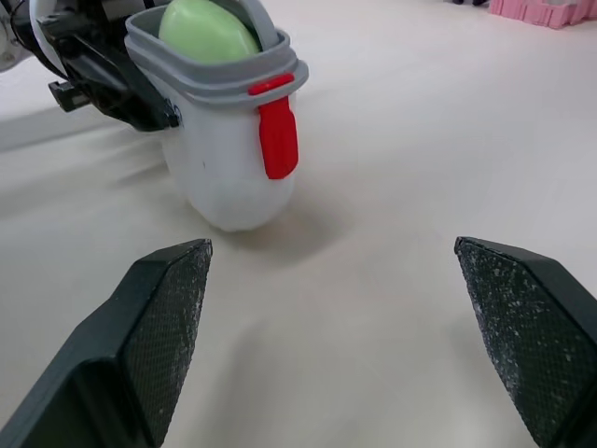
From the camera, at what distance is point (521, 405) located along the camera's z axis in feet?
0.240

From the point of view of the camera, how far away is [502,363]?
8.0cm

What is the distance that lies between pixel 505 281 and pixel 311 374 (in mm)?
69

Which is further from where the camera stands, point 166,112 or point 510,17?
point 510,17

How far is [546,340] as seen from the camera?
0.066 metres

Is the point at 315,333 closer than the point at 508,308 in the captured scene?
No

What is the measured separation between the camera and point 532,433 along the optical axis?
2.75 inches

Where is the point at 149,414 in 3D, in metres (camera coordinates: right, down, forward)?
(-0.026, 0.033, 0.063)

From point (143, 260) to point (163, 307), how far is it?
0.013 meters

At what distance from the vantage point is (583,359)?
0.059m

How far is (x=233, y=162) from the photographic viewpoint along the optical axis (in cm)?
13.9

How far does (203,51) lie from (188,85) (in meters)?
0.015

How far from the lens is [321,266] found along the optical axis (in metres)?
0.159

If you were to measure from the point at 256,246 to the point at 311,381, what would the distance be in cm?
6.9

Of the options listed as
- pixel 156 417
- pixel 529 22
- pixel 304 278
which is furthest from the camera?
pixel 529 22

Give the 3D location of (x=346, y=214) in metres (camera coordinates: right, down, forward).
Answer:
(0.023, -0.005, 0.178)

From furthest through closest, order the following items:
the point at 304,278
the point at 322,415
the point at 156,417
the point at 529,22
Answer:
the point at 529,22, the point at 304,278, the point at 322,415, the point at 156,417

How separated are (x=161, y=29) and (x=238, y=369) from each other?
12.5 centimetres

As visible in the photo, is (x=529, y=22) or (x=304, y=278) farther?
(x=529, y=22)

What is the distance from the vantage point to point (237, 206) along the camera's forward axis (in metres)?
0.149

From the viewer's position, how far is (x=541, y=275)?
0.070m

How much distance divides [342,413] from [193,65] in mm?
120

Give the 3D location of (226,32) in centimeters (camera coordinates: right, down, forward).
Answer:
(-2.6, -6.7, 12.6)
